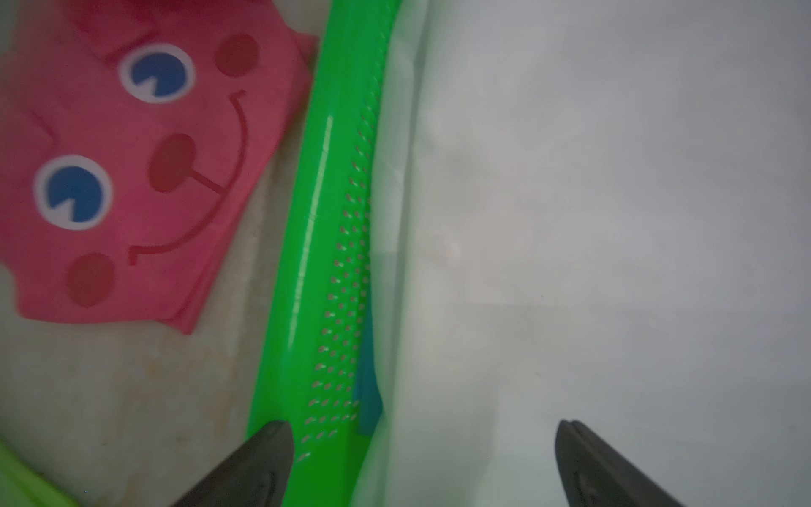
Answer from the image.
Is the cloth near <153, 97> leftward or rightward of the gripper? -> Left.
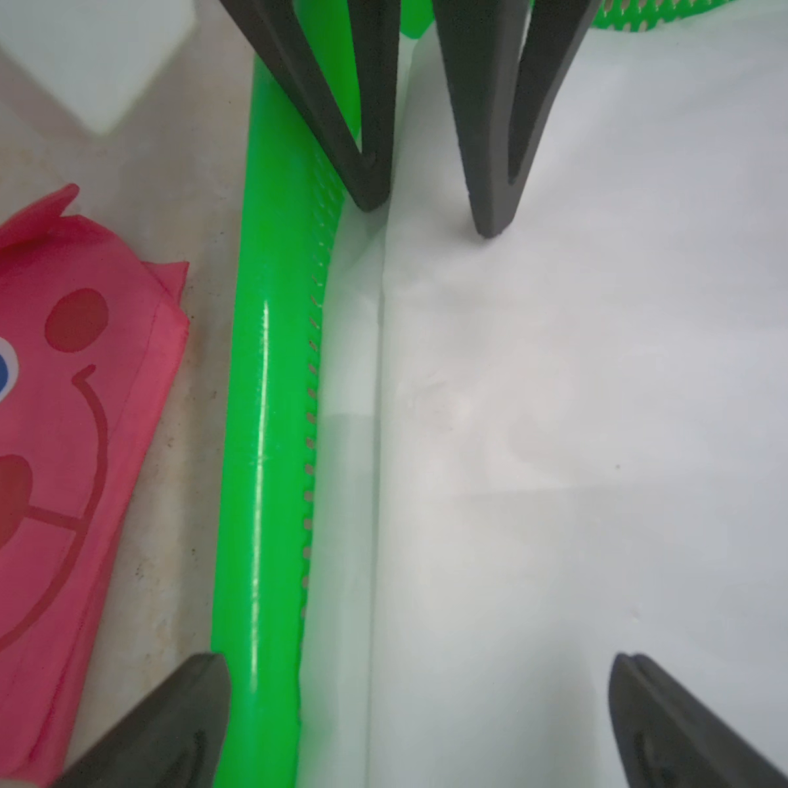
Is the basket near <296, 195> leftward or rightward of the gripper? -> Left.
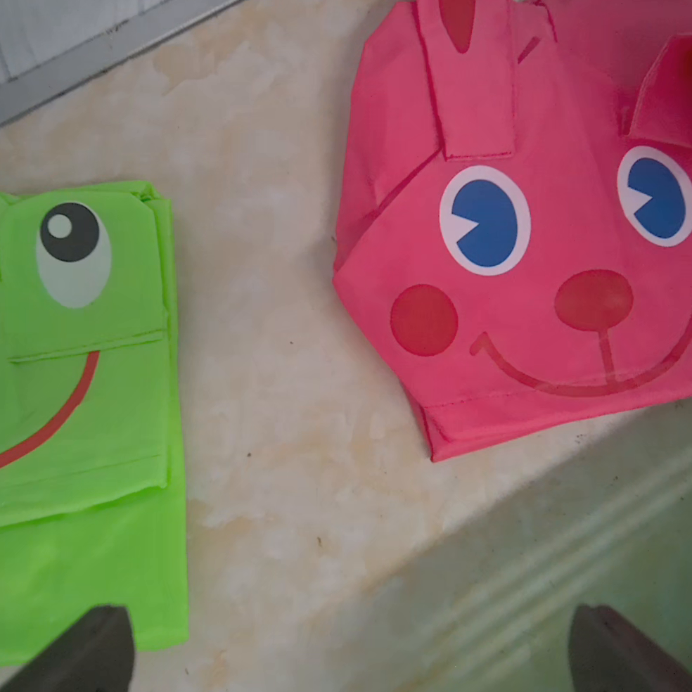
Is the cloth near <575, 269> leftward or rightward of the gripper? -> Right.
